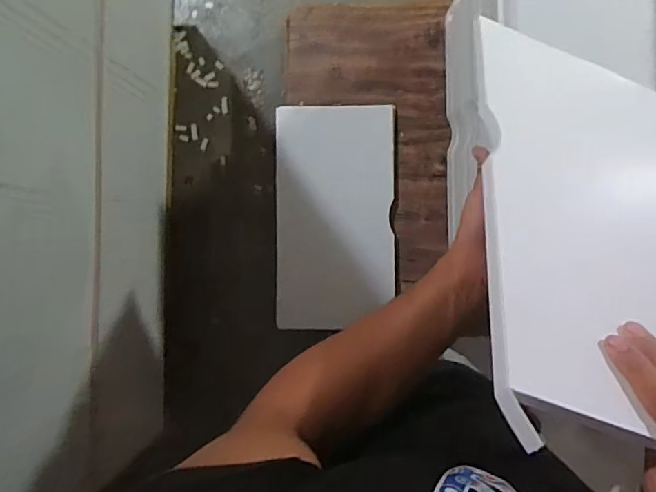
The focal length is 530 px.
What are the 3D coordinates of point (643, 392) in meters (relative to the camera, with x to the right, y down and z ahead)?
(0.206, 0.095, 0.348)

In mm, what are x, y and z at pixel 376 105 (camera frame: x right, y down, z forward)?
(121, -354, 1308)

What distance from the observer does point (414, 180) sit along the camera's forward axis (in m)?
1.312

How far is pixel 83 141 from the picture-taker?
1.000m

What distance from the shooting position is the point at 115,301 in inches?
46.83

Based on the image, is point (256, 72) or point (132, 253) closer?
point (132, 253)

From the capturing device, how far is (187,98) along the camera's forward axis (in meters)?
1.454

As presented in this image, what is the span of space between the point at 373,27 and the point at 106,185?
0.746m

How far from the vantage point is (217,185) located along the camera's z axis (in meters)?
1.489

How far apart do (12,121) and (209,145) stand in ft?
2.220

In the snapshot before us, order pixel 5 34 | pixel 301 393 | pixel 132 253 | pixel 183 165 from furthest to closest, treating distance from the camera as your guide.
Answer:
1. pixel 183 165
2. pixel 132 253
3. pixel 5 34
4. pixel 301 393

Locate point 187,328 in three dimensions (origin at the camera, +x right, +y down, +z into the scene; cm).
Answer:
(-38.0, 22.1, 145.0)

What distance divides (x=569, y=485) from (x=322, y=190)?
924 millimetres

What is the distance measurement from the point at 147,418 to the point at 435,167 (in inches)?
37.10

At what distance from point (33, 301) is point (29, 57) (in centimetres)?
40.6

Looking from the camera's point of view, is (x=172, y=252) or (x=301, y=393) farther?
(x=172, y=252)

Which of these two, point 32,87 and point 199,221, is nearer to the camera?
point 32,87

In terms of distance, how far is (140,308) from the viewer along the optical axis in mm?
1294

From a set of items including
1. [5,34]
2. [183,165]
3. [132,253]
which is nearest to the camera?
[5,34]

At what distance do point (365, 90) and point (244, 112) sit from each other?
371 mm

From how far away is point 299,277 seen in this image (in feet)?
4.300

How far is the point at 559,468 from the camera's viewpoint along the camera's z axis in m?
0.500

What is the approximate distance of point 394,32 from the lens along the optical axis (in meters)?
1.308
